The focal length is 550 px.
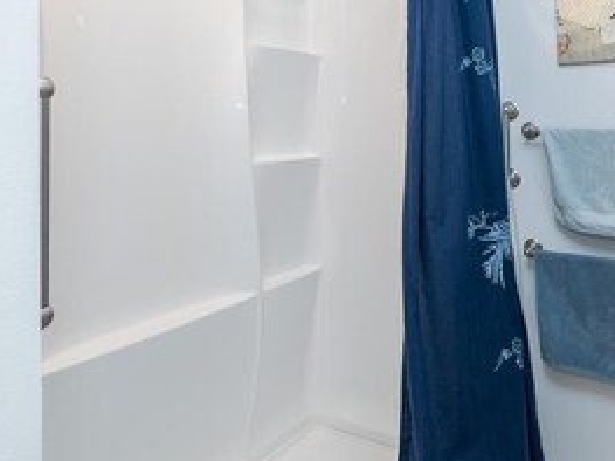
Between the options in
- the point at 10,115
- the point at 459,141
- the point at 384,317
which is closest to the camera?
the point at 10,115

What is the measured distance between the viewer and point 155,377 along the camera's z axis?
5.67 ft

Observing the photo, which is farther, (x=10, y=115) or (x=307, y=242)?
(x=307, y=242)

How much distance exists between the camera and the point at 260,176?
1.96 metres

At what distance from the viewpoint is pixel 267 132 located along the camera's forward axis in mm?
2011

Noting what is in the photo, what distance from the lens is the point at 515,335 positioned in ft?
5.06

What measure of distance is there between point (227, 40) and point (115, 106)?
40cm

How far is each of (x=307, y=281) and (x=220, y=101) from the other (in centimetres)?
78

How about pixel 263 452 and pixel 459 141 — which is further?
pixel 263 452

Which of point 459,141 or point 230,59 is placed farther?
point 230,59

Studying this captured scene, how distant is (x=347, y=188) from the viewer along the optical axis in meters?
2.12

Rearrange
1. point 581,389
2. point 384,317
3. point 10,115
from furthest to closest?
point 384,317
point 581,389
point 10,115

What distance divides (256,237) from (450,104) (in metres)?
0.82

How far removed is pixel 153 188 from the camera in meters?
1.70

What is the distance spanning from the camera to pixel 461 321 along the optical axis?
1419 mm

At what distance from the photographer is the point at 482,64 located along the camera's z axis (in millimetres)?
1469

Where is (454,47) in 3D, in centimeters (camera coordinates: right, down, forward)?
(40, -49, 138)

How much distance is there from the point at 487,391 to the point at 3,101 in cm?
129

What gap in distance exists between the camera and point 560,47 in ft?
4.96

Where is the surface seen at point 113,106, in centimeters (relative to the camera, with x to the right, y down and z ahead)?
(-49, -35, 159)

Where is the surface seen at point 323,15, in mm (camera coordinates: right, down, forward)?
(80, -831, 2057)

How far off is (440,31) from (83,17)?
916 millimetres

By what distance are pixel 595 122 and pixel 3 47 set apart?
1.47 meters
